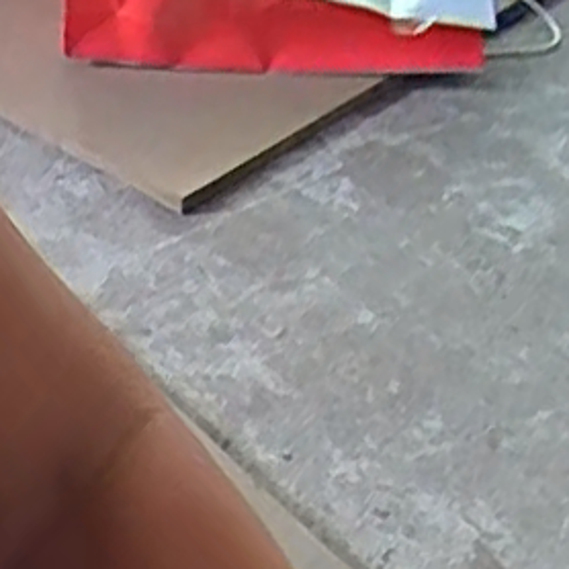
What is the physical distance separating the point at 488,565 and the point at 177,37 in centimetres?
53.0

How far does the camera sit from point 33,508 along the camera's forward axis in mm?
308

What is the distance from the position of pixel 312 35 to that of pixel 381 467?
0.440 meters

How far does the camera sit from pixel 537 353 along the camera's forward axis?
79.9 centimetres

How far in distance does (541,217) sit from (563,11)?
12.56 inches

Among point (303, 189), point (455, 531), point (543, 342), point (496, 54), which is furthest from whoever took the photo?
point (496, 54)

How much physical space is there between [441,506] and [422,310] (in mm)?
164

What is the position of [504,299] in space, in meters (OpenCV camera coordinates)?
(0.154, 0.012, 0.837)

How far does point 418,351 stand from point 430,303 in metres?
0.045

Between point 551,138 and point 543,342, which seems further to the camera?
point 551,138

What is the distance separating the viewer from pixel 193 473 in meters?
0.327

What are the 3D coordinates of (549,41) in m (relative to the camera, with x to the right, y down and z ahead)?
(0.228, -0.209, 1.052)

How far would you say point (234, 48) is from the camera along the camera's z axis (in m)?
0.991

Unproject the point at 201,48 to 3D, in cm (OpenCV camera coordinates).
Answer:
(-7.1, -20.0, 99.1)

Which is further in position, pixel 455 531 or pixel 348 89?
pixel 348 89

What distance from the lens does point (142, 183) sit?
36.17 inches

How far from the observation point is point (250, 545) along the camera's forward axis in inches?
12.83

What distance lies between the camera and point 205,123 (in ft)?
3.129

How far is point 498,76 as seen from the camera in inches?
41.44

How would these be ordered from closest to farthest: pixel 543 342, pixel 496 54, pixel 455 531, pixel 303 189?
pixel 455 531, pixel 543 342, pixel 303 189, pixel 496 54

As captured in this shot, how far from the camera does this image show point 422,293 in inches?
32.79

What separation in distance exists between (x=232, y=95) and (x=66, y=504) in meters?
0.697
